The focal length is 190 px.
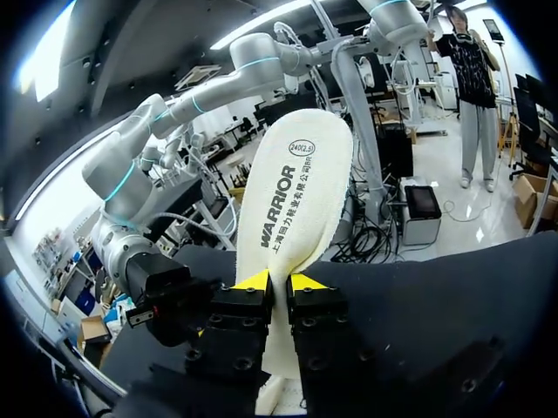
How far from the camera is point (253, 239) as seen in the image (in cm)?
12.9

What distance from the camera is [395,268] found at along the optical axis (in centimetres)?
24.9

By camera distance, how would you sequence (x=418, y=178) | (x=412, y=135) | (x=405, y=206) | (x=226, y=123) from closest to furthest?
(x=405, y=206) → (x=418, y=178) → (x=412, y=135) → (x=226, y=123)

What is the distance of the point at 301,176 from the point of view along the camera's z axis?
0.392ft

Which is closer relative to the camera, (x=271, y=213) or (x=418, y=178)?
(x=271, y=213)

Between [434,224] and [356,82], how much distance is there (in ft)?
2.699

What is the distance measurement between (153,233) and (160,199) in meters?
0.514

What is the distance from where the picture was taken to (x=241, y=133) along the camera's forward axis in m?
5.704

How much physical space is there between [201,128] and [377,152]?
5.379 metres

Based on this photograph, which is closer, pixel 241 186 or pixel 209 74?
pixel 241 186

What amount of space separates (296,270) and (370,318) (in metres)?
0.190

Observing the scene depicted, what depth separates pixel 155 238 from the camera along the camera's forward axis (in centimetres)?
98.0

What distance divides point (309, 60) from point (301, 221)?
0.804m

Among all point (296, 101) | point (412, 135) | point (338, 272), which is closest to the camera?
point (338, 272)

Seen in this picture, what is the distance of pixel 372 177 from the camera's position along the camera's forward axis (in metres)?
0.933

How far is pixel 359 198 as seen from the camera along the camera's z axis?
1.206 meters

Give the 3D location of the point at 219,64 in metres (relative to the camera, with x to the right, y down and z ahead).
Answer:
(-1.721, -3.960, 3.835)

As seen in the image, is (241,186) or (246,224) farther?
(241,186)

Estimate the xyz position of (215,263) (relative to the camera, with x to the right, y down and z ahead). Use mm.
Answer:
(-166, 150, 435)

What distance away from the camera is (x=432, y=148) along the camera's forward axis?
169.0cm

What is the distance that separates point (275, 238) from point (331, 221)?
0.126 feet

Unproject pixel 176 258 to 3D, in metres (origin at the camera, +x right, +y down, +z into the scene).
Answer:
(-0.342, 0.175, 0.520)

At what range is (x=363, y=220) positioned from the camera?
1.151m
